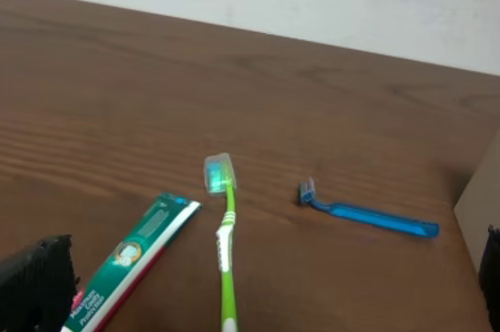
Q: Would a gripper entering from the right border of the photo reach the toothpaste tube sooner than one entering from the left border?
[A] no
[B] yes
A: [A]
Q: If this photo were printed on thin paper and viewed from the back against a light, which side would the toothpaste tube be on, left or right?
[A] right
[B] left
A: [A]
